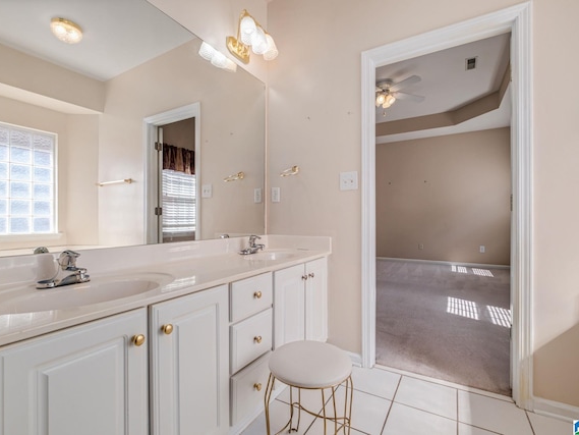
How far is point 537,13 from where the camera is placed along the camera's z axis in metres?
1.42

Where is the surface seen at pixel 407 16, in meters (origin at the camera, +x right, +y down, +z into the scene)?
(0.74, -1.25, 1.73)

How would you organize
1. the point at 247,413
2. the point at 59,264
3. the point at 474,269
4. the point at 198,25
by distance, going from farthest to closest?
the point at 474,269 > the point at 198,25 > the point at 247,413 > the point at 59,264

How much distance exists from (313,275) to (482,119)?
4.72m

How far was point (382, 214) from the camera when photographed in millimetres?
6279

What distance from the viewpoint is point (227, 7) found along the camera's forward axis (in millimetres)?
1865

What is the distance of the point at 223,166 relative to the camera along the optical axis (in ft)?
6.27

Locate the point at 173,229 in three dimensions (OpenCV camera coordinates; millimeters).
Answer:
(-656, 69, 1551)

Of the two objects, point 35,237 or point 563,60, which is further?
point 563,60

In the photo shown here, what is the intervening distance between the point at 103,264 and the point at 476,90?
4.92 m

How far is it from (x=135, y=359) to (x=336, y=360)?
696mm

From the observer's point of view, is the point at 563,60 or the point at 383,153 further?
the point at 383,153

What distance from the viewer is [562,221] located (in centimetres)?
139

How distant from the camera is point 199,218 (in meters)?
1.72

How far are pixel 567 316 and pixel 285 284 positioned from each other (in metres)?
1.40

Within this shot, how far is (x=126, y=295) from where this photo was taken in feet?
3.43

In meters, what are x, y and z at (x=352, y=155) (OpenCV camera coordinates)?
(0.43, -0.42, 1.89)

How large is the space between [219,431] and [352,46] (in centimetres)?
228

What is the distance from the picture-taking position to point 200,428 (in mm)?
1005

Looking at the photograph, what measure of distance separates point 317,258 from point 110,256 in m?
1.15

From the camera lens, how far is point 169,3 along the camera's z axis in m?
1.50

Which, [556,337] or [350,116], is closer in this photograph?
[556,337]

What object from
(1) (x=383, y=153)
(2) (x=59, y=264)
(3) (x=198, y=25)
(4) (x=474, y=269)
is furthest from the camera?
(1) (x=383, y=153)
